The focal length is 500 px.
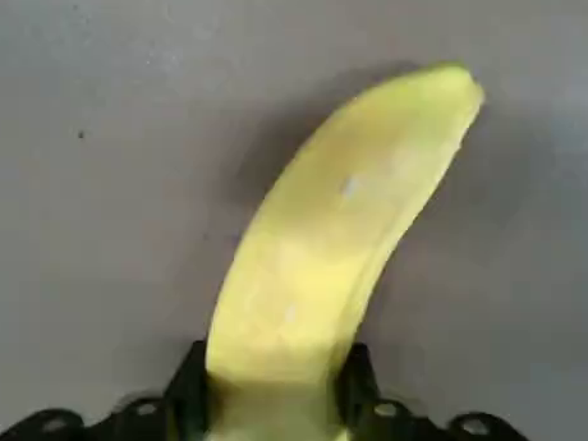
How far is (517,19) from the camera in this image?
0.137 meters

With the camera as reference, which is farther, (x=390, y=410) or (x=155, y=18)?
(x=155, y=18)

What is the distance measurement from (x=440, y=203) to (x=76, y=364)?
0.431ft

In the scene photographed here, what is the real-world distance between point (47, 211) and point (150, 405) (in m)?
0.078

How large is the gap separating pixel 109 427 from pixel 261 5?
0.375 feet

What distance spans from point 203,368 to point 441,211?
3.29 inches

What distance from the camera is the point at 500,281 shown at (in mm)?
156

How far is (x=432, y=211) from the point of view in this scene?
5.98 inches

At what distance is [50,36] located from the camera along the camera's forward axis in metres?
0.144

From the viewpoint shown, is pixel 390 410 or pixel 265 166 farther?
pixel 265 166

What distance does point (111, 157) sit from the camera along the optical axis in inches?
5.99

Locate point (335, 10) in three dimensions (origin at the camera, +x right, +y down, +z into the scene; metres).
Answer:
(0.012, -0.060, 0.139)

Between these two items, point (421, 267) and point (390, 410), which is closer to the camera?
point (390, 410)

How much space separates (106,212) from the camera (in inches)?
6.16

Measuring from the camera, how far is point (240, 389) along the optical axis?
0.132 metres

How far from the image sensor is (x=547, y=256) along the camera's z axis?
0.505 feet

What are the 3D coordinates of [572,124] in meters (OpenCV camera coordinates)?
(0.083, -0.029, 0.144)

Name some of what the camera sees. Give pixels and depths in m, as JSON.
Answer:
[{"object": "banana", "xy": [331, 237], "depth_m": 0.122}]
